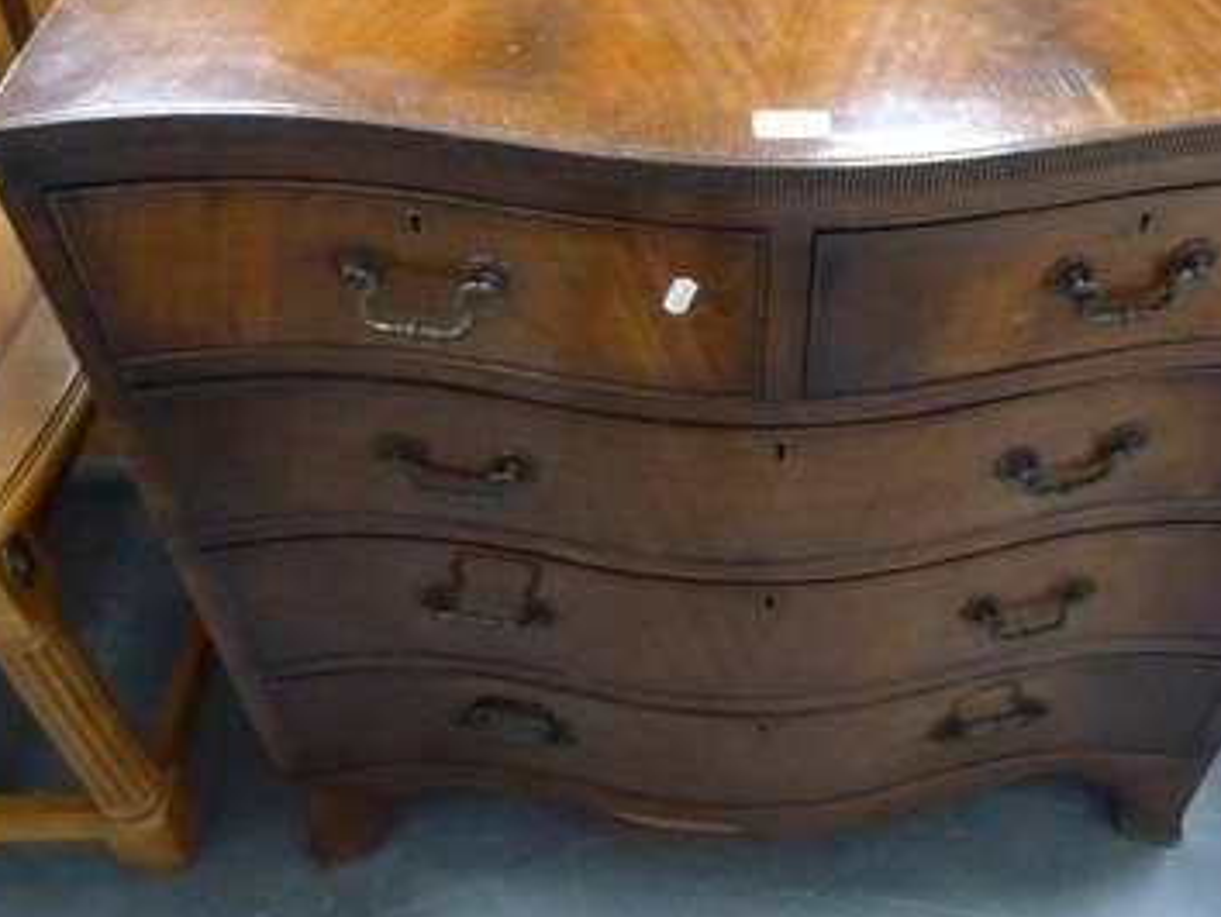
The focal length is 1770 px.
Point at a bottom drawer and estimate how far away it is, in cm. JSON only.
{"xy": [743, 739], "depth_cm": 123.3}
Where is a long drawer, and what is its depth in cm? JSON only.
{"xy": [746, 474], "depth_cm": 102.8}
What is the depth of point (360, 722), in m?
1.263
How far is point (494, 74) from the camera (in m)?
0.904
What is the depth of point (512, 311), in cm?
95.6
